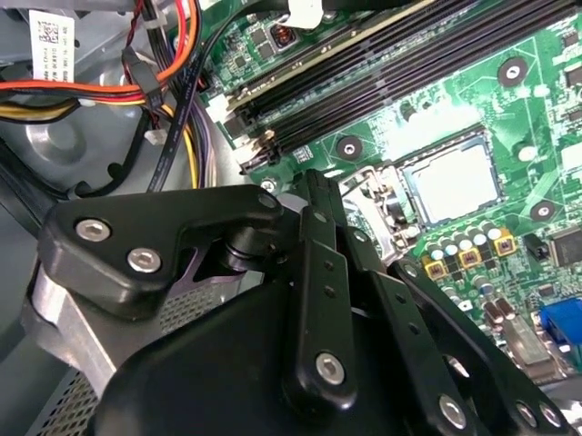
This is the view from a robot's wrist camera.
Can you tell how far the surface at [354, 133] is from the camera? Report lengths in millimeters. 170 mm
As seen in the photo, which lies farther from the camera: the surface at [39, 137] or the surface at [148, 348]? The surface at [39, 137]
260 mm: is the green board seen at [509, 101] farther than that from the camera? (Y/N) N
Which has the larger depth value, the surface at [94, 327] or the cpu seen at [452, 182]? The cpu seen at [452, 182]
